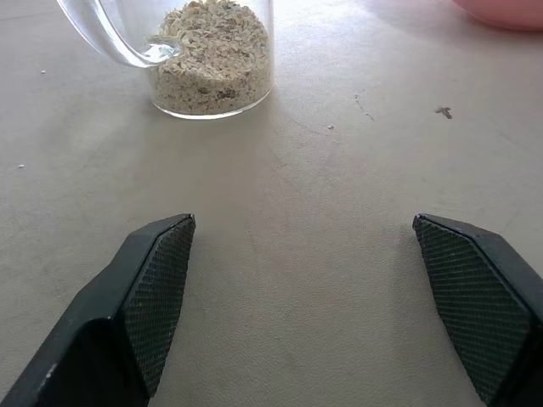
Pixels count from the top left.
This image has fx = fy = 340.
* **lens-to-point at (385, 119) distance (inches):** 5.9
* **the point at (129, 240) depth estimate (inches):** 3.0
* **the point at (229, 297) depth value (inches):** 3.8
